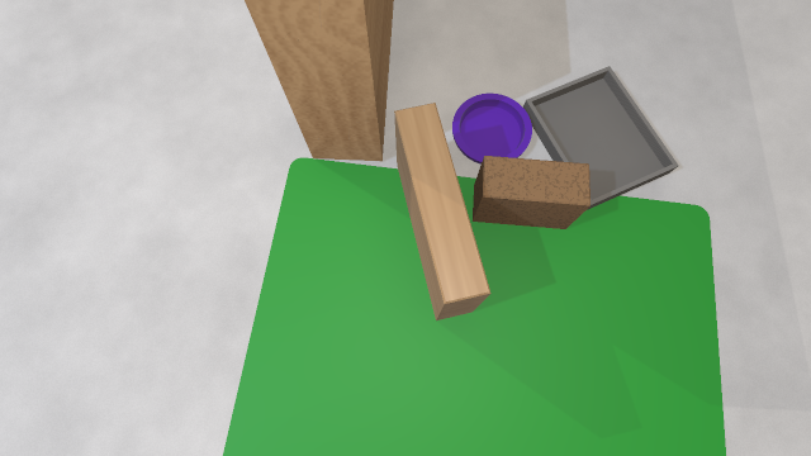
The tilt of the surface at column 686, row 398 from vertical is 90 deg.
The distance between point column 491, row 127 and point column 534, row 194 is 7.7 cm.
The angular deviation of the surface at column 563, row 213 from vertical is 0 deg.
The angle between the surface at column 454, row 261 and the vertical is 90 deg.
